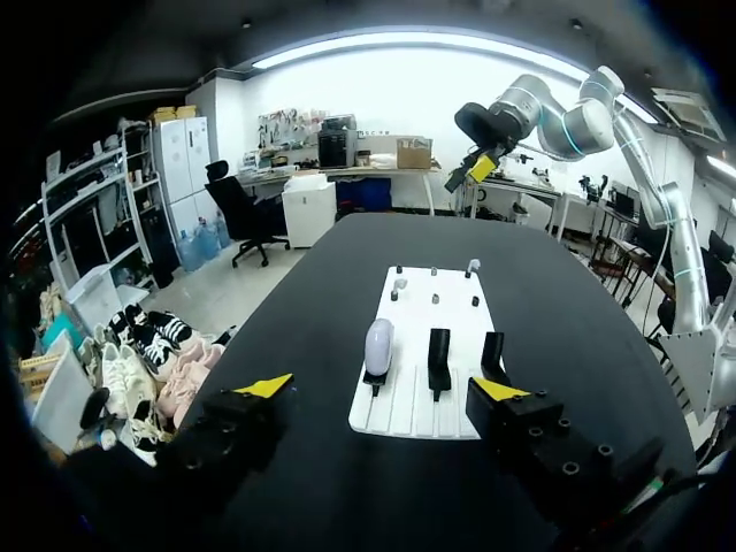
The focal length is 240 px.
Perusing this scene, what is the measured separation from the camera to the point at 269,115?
2564 millimetres

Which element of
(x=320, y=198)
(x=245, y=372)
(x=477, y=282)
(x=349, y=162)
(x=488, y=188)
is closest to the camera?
(x=245, y=372)

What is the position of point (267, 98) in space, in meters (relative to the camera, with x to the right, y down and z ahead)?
(-1.729, -2.816, 2.415)

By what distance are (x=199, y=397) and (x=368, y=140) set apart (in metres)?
3.101

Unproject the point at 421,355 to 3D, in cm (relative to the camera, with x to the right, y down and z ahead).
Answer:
(4.1, 7.5, 26.5)

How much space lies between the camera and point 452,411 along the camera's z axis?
0.205 metres

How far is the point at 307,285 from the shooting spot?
0.406m

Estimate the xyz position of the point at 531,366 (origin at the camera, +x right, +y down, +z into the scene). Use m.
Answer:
(0.180, 0.094, 0.248)

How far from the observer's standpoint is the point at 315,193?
2032 mm

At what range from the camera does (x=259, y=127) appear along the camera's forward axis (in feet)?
8.745

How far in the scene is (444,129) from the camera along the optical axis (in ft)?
8.022

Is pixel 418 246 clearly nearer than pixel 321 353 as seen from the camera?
No

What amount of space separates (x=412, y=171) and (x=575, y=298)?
2260 mm

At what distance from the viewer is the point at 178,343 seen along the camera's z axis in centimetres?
51.2

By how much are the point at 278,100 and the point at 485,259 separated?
3.710 metres

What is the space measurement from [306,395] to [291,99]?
3734 millimetres

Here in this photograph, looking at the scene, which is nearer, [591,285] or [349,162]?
[591,285]

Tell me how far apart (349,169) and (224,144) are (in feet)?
6.574

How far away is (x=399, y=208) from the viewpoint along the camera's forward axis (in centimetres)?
310.4

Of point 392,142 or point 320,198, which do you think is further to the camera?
point 392,142

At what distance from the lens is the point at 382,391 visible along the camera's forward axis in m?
0.227

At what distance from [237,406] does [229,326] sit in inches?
67.56

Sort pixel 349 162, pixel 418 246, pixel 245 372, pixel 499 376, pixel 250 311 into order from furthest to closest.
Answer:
pixel 349 162
pixel 250 311
pixel 418 246
pixel 245 372
pixel 499 376
